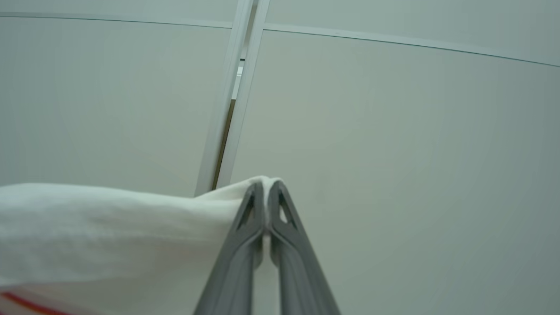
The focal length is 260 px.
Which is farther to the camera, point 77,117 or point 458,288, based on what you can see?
point 77,117

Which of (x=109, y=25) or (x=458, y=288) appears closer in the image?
(x=458, y=288)

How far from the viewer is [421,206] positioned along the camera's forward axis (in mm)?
553

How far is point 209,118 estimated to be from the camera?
0.579 meters

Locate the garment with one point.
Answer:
(66,223)

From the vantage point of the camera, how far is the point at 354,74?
58.9cm

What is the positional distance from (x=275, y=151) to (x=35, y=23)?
756 mm

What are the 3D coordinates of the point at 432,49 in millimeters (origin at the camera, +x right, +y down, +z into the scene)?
(319, -226, 585)

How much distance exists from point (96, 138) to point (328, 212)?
564mm

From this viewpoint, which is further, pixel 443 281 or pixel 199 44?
pixel 199 44

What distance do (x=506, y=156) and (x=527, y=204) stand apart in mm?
98

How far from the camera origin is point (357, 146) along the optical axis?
57.1cm

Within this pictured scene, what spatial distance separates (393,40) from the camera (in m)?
0.591

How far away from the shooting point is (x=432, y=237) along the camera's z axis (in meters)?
0.544

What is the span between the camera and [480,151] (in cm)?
55.2

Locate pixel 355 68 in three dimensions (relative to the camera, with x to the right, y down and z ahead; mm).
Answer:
(161, -189, 589)

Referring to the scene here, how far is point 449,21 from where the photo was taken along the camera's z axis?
0.593 meters

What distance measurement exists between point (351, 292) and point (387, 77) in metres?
0.444
